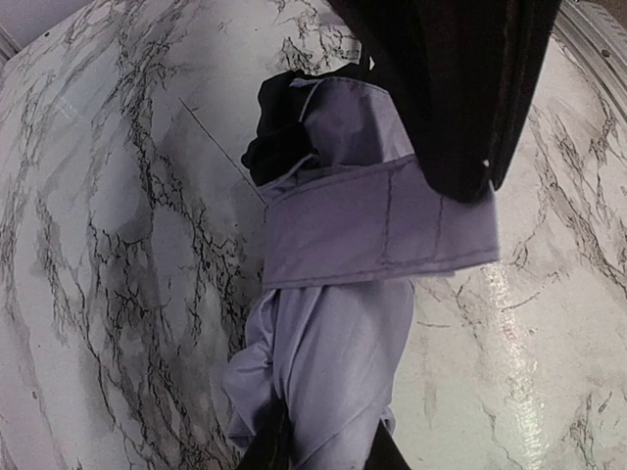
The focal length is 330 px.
Which of the two, the spot at column 448, row 215 or the spot at column 519, row 383, is further from the camera?
=> The spot at column 519, row 383.
Has the spot at column 580, row 376 got more than 2in of space between it and the camera? (yes/no)
=> Yes.
hey which is further back, the spot at column 477, row 402 or the spot at column 59, row 319
=> The spot at column 59, row 319.
Depth of the spot at column 87, row 425 from the viewer? Round it.
=> 5in.
I'd like the distance from the camera to the spot at column 242, row 42. Round it.
=> 8in.
